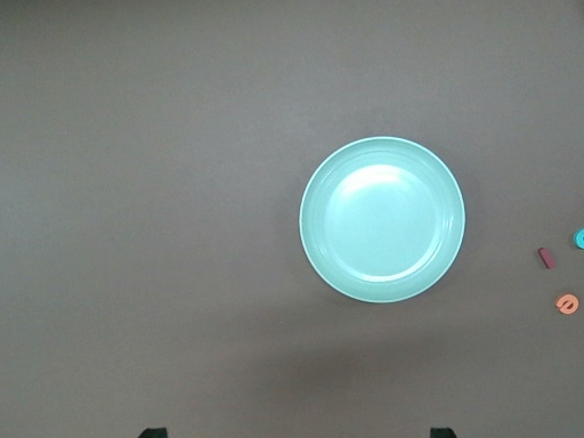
In reality, the blue plate located at column 382, row 211 is 0.195 metres wide.
